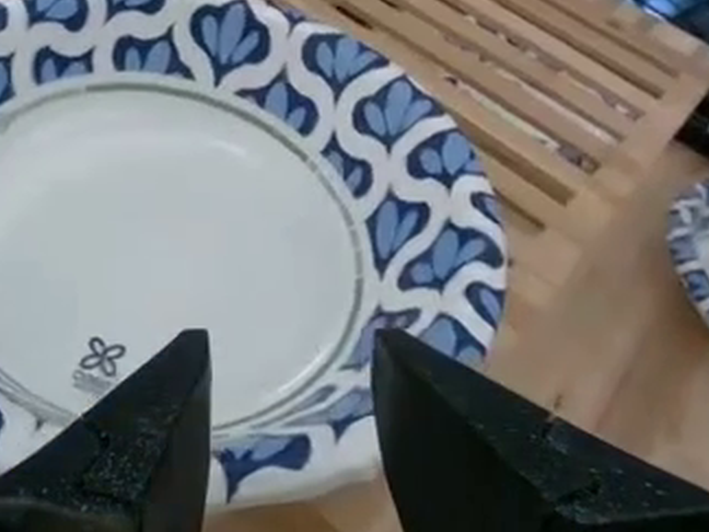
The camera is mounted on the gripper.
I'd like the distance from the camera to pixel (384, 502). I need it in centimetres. about 20 centimetres
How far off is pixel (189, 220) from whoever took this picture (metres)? about 0.23 metres
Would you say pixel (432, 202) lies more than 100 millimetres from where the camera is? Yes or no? yes
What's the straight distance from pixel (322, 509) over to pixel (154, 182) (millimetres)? about 115 millimetres
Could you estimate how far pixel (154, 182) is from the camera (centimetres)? about 23 centimetres
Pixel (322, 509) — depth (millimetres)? about 192 millimetres
